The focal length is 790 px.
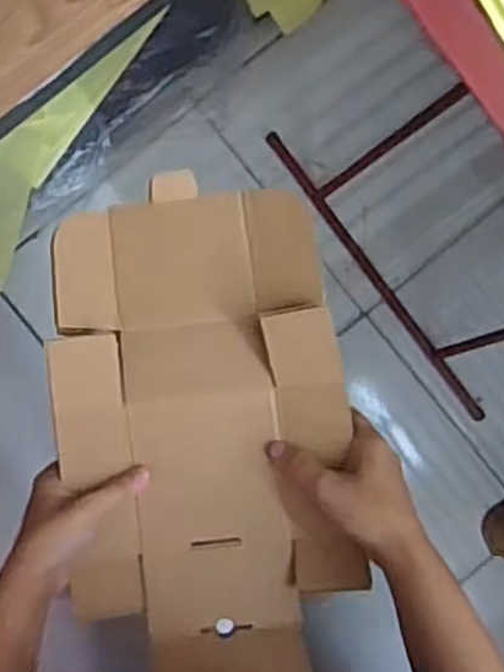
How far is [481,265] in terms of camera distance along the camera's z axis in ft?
4.17

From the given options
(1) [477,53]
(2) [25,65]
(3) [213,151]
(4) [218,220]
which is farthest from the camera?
(3) [213,151]

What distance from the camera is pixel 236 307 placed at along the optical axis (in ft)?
1.95

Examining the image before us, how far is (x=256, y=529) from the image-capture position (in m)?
0.56

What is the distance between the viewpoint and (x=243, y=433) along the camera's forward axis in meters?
0.57

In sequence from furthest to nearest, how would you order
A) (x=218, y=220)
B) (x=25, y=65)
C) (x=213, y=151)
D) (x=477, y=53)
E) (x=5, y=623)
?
(x=213, y=151) → (x=25, y=65) → (x=218, y=220) → (x=477, y=53) → (x=5, y=623)

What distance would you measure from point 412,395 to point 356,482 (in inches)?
32.00

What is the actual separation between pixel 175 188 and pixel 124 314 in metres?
0.11

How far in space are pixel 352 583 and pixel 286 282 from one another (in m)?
0.21

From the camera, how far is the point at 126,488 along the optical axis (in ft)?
1.82

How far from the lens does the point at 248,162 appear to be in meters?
1.23

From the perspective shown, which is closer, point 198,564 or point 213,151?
point 198,564

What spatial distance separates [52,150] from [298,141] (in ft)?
1.27

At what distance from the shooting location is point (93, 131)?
104.4 cm

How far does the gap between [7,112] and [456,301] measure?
806 mm

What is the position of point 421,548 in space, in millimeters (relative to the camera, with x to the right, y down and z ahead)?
(101, 130, 506)

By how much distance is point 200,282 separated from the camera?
1.984 ft

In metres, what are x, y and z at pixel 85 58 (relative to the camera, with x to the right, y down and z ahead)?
(-0.149, -0.247, 0.690)

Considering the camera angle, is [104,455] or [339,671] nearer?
[104,455]

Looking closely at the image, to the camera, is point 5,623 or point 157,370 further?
point 157,370

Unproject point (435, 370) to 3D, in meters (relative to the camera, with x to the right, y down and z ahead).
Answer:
(0.280, 0.054, 1.289)

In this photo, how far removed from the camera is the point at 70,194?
106.1 cm

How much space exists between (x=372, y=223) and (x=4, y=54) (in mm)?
706
